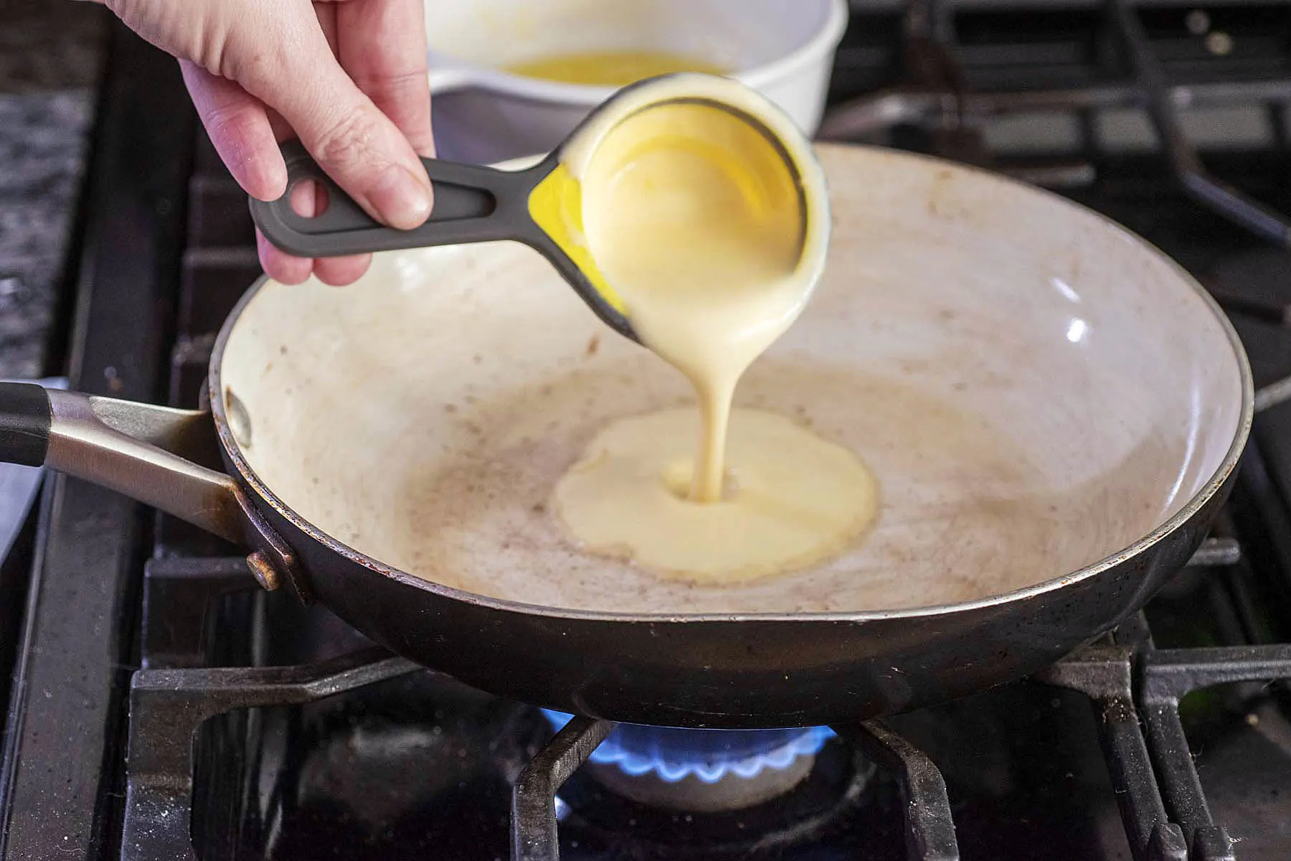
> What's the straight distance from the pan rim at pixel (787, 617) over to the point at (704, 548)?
157 millimeters
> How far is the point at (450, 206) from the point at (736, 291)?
102 millimeters
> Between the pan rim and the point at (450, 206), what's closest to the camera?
the pan rim
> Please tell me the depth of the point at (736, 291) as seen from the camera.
679 millimeters
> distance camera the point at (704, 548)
677 millimeters
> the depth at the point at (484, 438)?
733 millimeters
